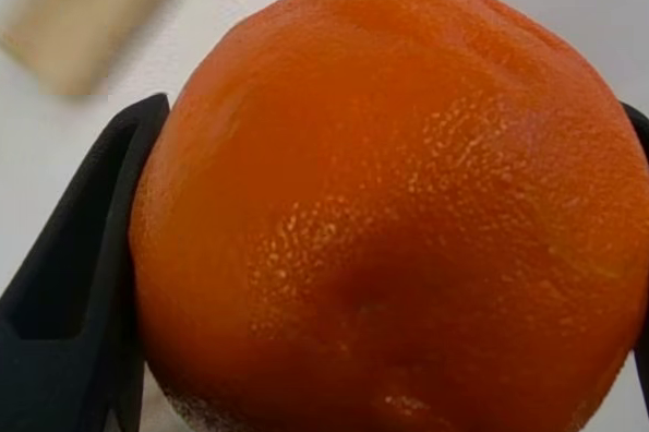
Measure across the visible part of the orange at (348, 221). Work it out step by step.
Physical span ≈ 6.0 cm
Opposite edges: (171, 115), (613, 380)
Span in pixels = sqrt((613 - 171)^2 + (380 - 115)^2) = 515 px
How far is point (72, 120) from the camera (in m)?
0.213
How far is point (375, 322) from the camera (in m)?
0.071
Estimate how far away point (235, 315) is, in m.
0.073
